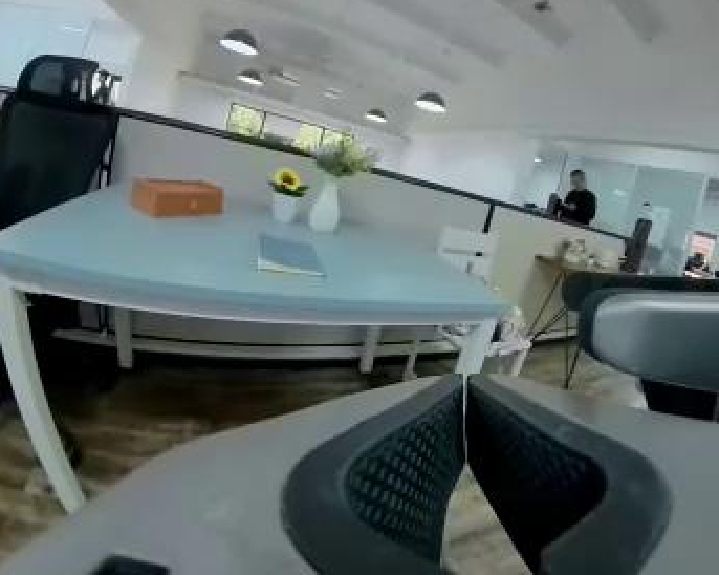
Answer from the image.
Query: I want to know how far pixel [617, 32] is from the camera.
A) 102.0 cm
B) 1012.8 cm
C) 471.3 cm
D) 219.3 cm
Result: D)
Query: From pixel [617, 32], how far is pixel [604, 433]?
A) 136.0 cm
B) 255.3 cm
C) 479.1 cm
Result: C)
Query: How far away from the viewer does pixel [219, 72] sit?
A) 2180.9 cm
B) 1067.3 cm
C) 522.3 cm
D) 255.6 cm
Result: C)
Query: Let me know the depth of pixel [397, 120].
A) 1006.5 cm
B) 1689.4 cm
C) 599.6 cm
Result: C)
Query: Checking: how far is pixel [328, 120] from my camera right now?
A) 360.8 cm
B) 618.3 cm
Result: B)
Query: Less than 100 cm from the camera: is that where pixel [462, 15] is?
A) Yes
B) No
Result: B)
